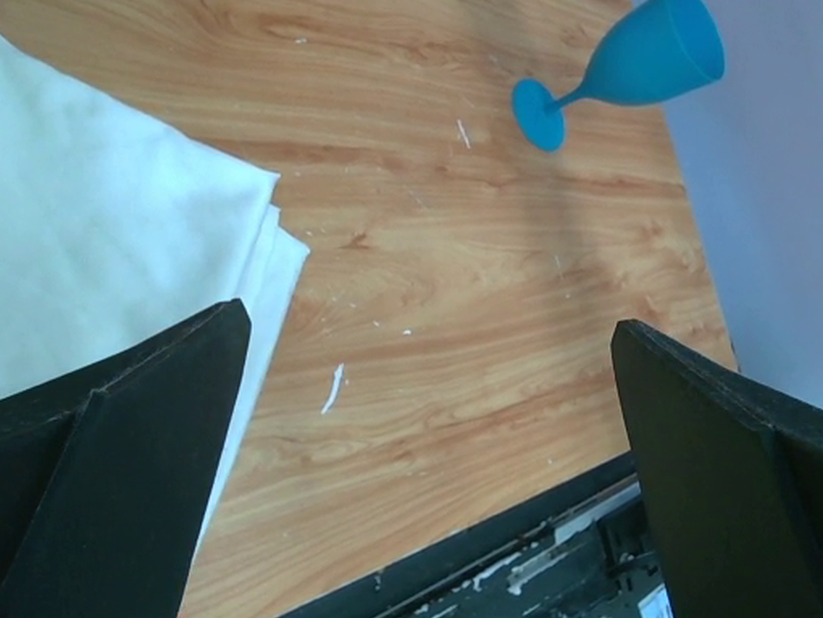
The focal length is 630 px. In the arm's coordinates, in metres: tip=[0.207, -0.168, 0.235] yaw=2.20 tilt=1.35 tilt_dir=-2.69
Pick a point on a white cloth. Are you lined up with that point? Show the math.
White cloth: at (86, 226)
Going straight down, the gripper lands at: (140, 423)
Gap right in the picture ≈ -0.049 m
Gap up in the picture ≈ 0.088 m
Picture right, in the arm's axes = (cos(yaw), sin(yaw)) = (cos(2.20), sin(2.20)) = (-0.589, 0.808)
Picture up, in the arm's axes = (-sin(yaw), cos(yaw)) = (-0.808, -0.589)
Move = gap right × picture right + gap up × picture up = -0.049 × (-0.589, 0.808) + 0.088 × (-0.808, -0.589) = (-0.042, -0.091) m
Target = tip + move = (0.207, -0.168) + (-0.042, -0.091) = (0.165, -0.259) m
Length of the move = √((-0.042)² + (-0.091)²) = 0.100 m
Lined up (within 0.02 m)? 0.100 ≥ 0.02, so no
